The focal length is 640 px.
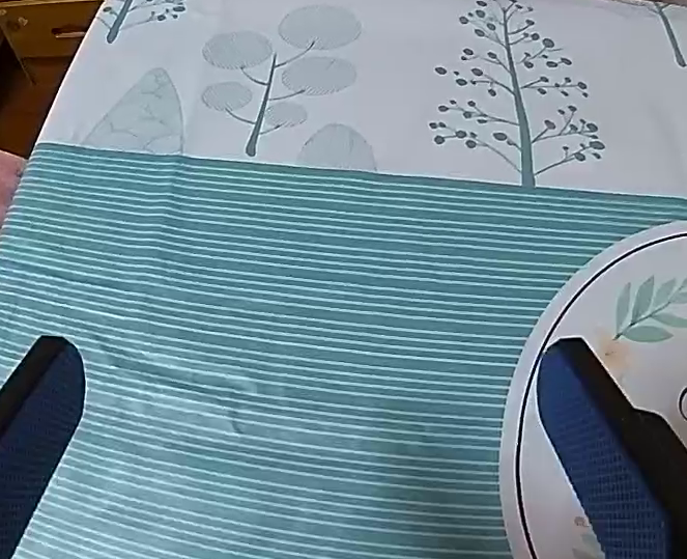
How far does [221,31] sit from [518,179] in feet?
0.591

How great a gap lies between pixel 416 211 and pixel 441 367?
7.1cm

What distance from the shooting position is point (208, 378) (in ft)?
0.799

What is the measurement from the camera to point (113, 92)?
31.0 centimetres

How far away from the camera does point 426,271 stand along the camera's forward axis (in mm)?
261

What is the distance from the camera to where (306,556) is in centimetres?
21.3

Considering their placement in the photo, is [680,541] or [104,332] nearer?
[680,541]

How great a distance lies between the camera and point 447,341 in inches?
9.72

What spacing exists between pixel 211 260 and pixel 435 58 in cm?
15.5

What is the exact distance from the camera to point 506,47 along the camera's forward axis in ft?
1.033

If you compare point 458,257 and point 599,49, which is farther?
point 599,49

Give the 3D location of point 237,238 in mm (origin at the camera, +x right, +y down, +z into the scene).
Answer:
(-45, -17, 270)

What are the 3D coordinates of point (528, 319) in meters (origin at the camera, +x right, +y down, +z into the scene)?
(0.074, 0.018, 0.249)

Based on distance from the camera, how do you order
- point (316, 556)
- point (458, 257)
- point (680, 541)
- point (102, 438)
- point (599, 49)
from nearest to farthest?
point (680, 541)
point (316, 556)
point (102, 438)
point (458, 257)
point (599, 49)

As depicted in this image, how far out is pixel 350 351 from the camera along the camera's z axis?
0.810ft

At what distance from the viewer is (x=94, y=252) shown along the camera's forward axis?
26.9 centimetres

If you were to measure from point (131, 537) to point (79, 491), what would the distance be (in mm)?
28

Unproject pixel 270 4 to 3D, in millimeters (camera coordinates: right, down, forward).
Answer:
(-40, -154, 335)

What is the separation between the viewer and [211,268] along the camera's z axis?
0.867 feet

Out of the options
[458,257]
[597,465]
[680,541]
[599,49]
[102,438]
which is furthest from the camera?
[599,49]

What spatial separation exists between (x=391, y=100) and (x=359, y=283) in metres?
0.099

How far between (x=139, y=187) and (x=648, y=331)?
234mm

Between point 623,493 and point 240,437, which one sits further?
point 240,437
